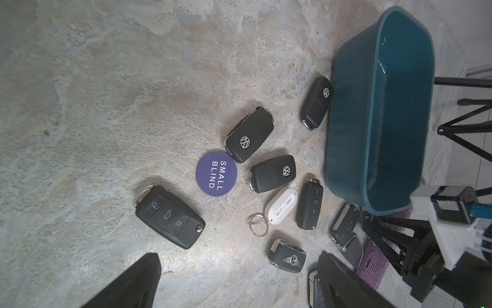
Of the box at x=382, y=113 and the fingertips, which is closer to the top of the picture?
the box at x=382, y=113
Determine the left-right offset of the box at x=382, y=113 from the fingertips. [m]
right 0.271 metres
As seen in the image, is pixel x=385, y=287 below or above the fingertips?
below
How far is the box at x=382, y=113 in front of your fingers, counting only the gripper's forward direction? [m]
roughly 0.267 metres
